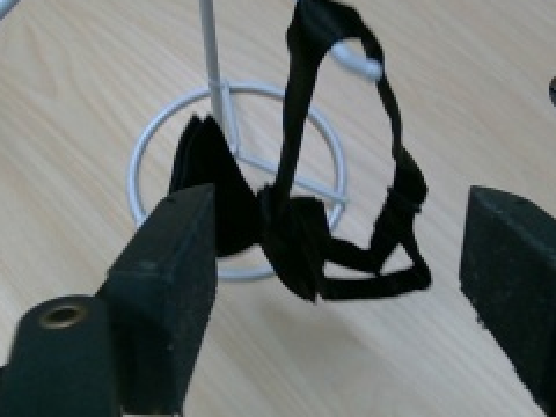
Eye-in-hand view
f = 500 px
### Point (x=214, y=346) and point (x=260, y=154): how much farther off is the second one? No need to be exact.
53mm

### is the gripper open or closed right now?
Open

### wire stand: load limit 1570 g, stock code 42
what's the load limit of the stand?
1570 g

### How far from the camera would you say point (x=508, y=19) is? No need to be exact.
393mm

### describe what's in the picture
A black bow tie with a strap hangs from the hook of a light-coloured wire stand on a pale wood-grain surface, with dark gripper jaws on either side.

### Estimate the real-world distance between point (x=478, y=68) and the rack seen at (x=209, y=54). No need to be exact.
237mm

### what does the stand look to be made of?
Light-coloured metal wire

